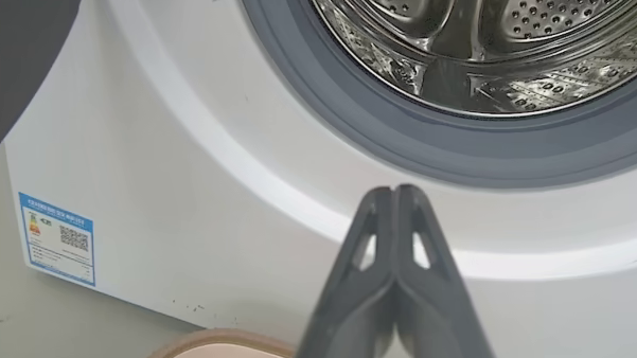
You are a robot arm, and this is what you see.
Question: The spot at pixel (275,11) or the spot at pixel (121,240): which one is nearer the camera? Tell me briefly.
Answer: It's the spot at pixel (275,11).

Question: What's the distance to the spot at pixel (507,260) from the camera position (centimeters)? Tell me briefly.
Answer: 41.3 cm or so.

Question: If I'm looking through this camera, how far away is the spot at pixel (472,68) (centimeters)? Tell me briefly.
Answer: Around 71.7 cm.

Question: Let me know the depth of the spot at pixel (477,45). Answer in centimeters. Tell me briefly.
Answer: Roughly 72.0 cm.

Question: What depth does the camera see the spot at pixel (50,265) at (centimeters)? Tell me briefly.
Answer: Close to 56.3 cm.

Question: Work out how far the spot at pixel (136,303) is from the camera's viewpoint. Answer in centimeters. Tell me briefly.
Answer: I'd say 57.0 cm.

